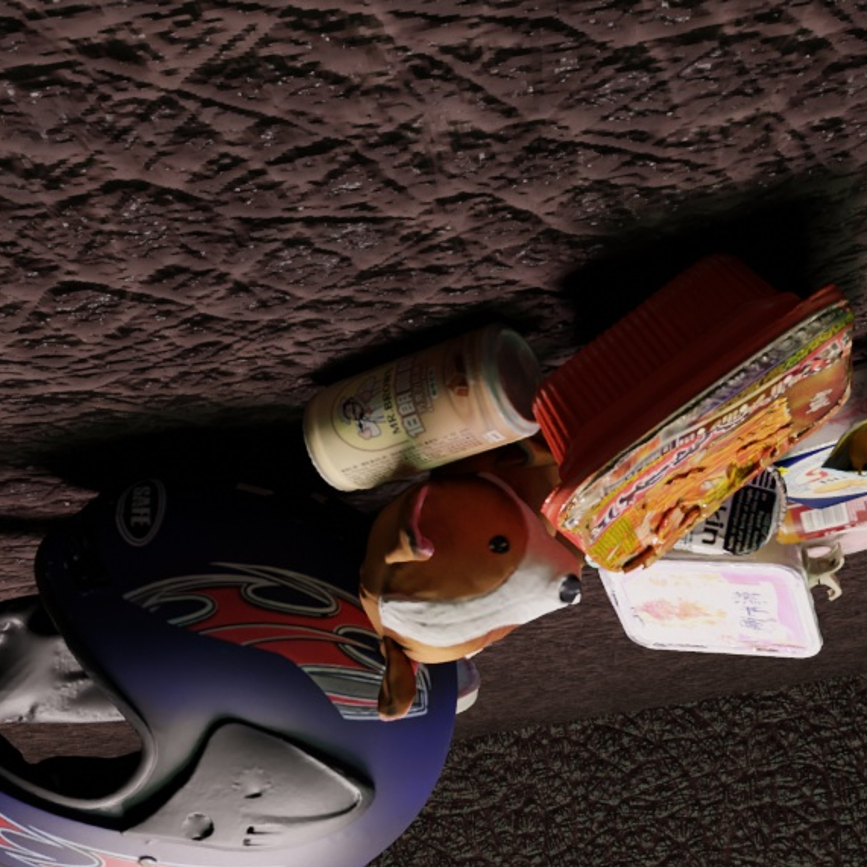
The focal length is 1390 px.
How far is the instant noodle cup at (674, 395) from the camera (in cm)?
68.1
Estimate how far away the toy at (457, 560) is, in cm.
76.3
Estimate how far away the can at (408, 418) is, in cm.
70.6
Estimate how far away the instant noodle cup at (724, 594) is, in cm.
118.3
